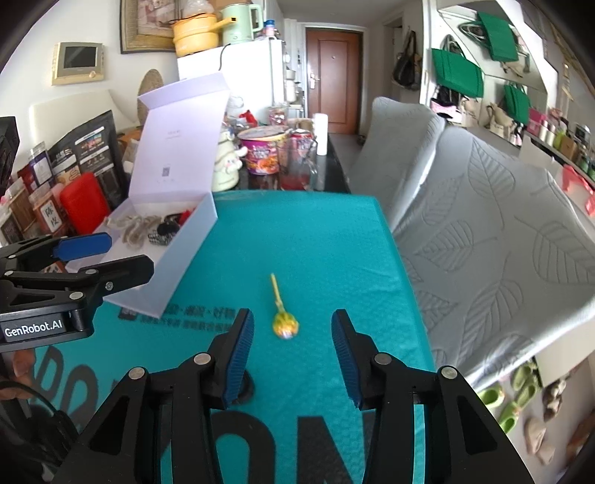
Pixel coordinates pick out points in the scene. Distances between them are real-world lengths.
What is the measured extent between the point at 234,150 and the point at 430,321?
0.520 m

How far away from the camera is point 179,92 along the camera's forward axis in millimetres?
347

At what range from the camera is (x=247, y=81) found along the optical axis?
31.43 inches

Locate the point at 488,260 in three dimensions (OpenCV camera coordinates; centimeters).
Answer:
(31.1, 1.0, 26.5)

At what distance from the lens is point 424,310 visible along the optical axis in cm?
36.3

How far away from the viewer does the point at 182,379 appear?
0.063m

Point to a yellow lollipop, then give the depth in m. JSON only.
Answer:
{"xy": [285, 325], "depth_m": 0.225}

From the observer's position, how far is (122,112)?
51.9cm

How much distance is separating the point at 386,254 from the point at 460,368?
234mm

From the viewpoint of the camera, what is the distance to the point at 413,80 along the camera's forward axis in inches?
51.59

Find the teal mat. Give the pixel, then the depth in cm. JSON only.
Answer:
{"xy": [316, 242], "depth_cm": 33.8}

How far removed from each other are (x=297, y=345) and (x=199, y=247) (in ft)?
0.734

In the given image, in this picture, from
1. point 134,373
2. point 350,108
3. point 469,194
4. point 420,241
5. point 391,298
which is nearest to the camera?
point 134,373

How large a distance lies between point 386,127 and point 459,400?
882mm

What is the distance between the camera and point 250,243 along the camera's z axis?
347mm

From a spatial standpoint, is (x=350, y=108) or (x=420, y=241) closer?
(x=420, y=241)

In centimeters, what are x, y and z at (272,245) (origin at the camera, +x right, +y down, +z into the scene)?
(-2.9, -1.2, 34.0)

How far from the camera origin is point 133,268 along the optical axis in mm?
114

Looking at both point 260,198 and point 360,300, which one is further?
point 260,198
